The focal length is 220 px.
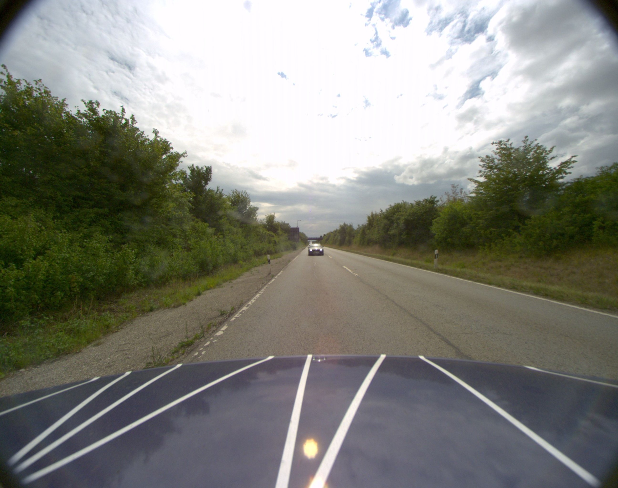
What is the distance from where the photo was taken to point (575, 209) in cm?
972

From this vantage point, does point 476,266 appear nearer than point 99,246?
No

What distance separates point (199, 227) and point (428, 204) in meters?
20.9

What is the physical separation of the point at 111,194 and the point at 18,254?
4.01 meters

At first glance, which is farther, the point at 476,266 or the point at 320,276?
the point at 476,266

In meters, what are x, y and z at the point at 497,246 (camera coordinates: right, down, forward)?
(11.08, 0.02, 12.81)

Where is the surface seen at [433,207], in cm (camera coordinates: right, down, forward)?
(1155, -365, 2028)

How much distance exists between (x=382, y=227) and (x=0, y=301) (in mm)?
31787

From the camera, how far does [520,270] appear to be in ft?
32.1

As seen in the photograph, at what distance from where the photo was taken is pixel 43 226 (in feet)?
18.5

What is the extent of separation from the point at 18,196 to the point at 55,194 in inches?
27.8

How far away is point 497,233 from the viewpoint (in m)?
12.9

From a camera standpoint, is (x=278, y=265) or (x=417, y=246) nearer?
(x=278, y=265)

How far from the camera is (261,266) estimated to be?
719 inches

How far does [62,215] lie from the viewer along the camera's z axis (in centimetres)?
683

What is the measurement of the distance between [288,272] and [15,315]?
910 centimetres

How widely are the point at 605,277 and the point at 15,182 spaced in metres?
18.5

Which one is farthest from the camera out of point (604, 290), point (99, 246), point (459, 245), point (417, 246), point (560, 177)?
point (417, 246)

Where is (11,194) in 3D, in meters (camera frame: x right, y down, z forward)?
(-8.47, -1.48, 6.15)

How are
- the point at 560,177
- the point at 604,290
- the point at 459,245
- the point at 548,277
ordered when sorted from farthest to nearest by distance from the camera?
the point at 459,245 > the point at 560,177 > the point at 548,277 > the point at 604,290

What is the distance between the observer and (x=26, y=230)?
5338 mm

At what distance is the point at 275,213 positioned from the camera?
174 ft

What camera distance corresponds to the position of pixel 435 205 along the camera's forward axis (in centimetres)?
2150
